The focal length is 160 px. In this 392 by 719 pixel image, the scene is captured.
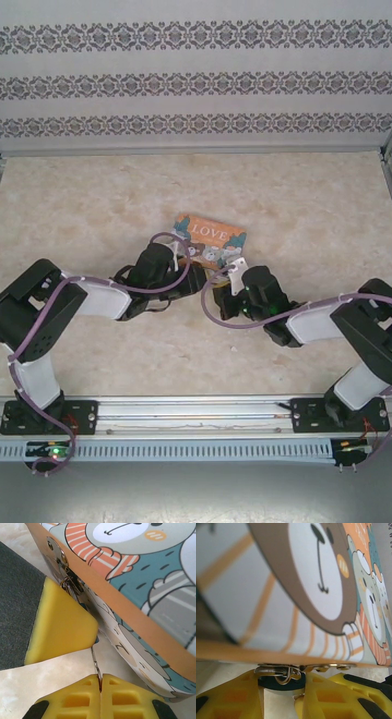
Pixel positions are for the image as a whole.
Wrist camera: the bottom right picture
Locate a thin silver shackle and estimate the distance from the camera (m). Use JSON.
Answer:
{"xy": [285, 675], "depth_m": 0.078}

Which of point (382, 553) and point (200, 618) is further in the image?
point (382, 553)

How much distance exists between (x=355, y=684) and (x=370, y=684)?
12 mm

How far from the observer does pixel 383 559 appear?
571 mm

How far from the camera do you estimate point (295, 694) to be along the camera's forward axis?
0.082 m

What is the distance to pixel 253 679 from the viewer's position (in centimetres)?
7.7

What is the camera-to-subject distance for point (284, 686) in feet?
0.264

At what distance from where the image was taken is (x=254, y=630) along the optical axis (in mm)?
40

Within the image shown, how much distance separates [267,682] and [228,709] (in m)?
0.027

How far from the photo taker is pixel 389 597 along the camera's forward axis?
0.572 meters

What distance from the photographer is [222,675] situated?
0.331 feet

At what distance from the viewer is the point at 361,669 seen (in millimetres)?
322

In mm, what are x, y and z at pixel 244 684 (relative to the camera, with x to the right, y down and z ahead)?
(-23, 30, 73)

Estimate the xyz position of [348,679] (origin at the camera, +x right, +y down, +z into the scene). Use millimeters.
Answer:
(41, 45, 125)

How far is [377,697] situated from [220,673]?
0.364 ft

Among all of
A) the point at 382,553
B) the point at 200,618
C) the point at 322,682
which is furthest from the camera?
the point at 382,553

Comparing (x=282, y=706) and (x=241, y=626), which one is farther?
(x=282, y=706)
